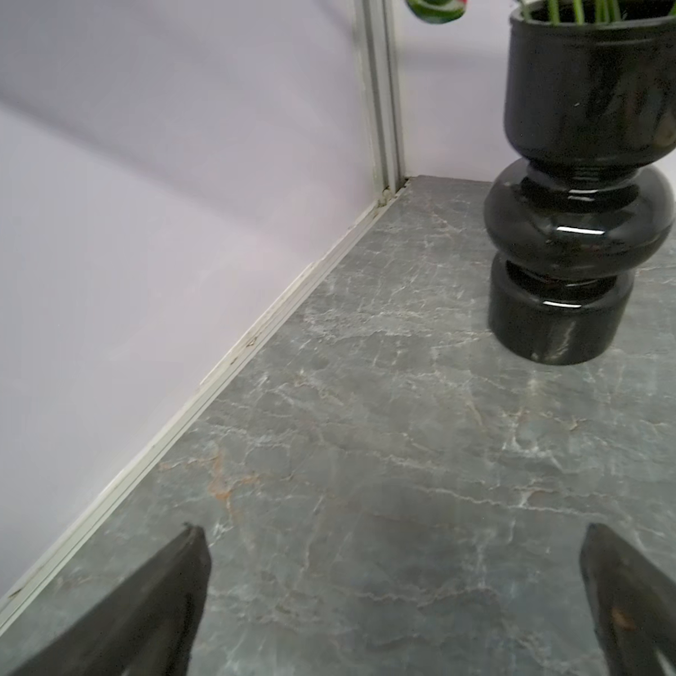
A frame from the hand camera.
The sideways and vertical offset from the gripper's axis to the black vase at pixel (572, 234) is 4.0 inches right and 1.6 inches up.
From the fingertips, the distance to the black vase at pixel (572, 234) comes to 7.0 inches.
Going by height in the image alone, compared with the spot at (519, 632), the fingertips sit higher.
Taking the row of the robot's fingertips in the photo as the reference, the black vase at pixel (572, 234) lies above it.
